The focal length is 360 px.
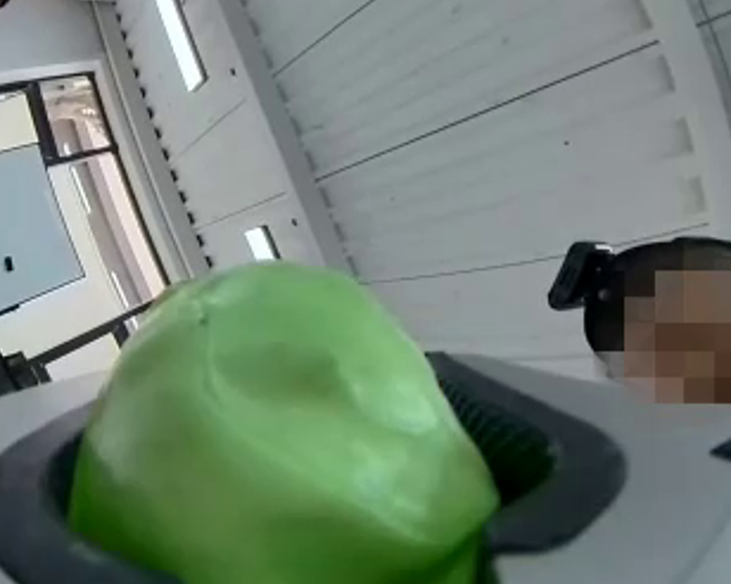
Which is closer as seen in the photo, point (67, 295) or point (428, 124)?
point (428, 124)

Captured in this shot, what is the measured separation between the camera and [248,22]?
1736mm

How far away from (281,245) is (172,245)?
1.471 metres

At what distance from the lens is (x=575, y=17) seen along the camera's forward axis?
1.064 metres

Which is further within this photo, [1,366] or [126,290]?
[126,290]

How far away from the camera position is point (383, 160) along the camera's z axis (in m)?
1.841

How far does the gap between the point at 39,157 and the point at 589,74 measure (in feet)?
11.712

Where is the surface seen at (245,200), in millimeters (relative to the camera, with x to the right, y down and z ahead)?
(-936, -697, 2641)

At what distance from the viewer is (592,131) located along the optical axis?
4.211 ft

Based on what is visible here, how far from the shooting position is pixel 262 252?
220.6 cm

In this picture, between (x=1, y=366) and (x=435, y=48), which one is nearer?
(x=435, y=48)

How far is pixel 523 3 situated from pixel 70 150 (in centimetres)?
395.5

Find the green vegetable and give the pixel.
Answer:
(271, 464)

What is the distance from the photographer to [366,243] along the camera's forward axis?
2.197m

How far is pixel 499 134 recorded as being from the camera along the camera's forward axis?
1.475m

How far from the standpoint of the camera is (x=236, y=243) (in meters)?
3.004

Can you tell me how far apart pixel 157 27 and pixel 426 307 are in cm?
320.8

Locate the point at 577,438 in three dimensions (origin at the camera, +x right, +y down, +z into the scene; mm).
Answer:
(53, 38, 87)
